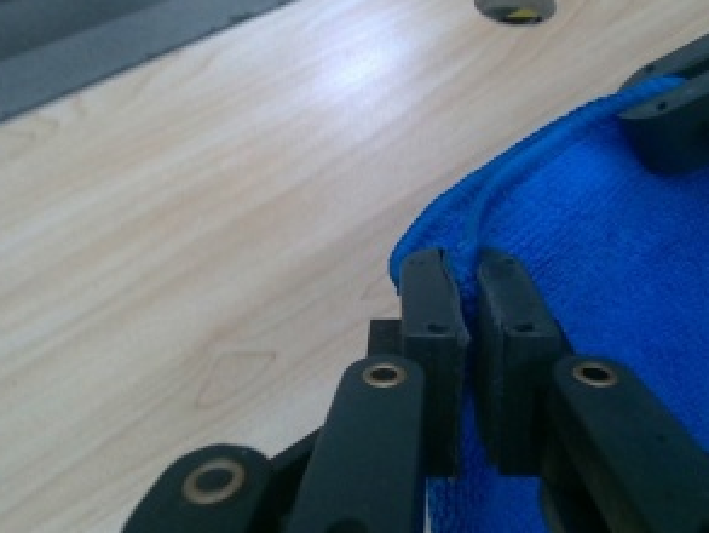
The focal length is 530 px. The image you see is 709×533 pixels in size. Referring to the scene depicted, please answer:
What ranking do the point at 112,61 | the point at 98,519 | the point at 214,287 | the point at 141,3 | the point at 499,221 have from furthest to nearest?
the point at 141,3 → the point at 112,61 → the point at 214,287 → the point at 98,519 → the point at 499,221

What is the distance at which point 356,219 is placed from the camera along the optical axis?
223 mm

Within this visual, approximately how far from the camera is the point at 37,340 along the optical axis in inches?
7.95

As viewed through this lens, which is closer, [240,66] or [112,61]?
[240,66]

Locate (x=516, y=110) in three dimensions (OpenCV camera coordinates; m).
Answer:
(0.081, -0.078, 0.254)

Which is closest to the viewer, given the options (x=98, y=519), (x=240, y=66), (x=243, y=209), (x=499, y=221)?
(x=499, y=221)

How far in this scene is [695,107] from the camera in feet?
0.355

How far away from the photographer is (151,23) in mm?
1349

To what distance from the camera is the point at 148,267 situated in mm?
216

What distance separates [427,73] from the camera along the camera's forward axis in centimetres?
27.4

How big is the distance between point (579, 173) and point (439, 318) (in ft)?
0.211

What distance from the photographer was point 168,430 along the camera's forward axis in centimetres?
18.0

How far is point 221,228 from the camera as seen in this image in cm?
22.5

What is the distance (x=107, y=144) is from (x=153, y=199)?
4.7 centimetres

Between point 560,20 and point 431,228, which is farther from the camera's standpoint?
point 560,20

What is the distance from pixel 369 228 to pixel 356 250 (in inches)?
0.47

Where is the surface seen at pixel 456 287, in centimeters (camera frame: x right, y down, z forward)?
(1.8, 0.4, 9.0)

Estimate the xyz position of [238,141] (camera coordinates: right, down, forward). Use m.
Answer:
(-0.054, -0.059, 0.254)

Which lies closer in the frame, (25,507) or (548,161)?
(548,161)

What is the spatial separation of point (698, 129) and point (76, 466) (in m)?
0.201

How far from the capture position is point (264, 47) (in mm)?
294

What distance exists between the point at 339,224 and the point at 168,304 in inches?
2.90

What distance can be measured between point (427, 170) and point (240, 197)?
8.3cm
